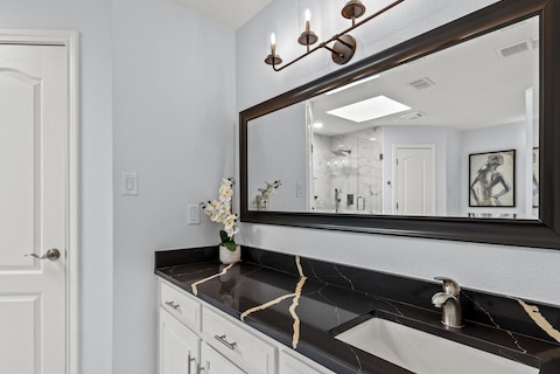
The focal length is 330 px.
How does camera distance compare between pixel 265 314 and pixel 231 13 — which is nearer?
pixel 265 314

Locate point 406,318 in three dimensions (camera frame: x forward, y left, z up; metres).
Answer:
(1.11, -0.43, -0.45)

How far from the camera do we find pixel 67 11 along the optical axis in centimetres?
187

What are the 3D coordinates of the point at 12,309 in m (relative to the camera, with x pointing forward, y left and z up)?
(1.77, 1.46, -0.67)

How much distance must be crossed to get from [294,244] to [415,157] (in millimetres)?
802

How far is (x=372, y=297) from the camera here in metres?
1.36

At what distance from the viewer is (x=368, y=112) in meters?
1.47

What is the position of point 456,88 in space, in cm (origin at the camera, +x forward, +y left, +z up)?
(120, -63, 35)

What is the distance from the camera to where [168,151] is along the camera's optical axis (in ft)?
6.70

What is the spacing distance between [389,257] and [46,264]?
1.80 meters

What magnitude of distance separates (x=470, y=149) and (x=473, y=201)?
7.3 inches

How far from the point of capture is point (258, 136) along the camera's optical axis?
2.11 metres

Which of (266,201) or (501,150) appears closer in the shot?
(501,150)

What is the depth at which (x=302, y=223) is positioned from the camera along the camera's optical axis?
1.74 m

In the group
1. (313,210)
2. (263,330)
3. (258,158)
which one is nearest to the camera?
(263,330)

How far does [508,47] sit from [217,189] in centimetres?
171

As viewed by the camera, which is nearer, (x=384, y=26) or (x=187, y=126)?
(x=384, y=26)

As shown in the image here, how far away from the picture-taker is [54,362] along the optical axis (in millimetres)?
1781

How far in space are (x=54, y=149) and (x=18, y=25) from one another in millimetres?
687

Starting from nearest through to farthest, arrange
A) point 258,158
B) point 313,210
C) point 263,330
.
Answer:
point 263,330 → point 313,210 → point 258,158

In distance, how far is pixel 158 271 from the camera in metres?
1.91

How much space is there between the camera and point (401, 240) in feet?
4.32

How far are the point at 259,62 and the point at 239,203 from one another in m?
0.92
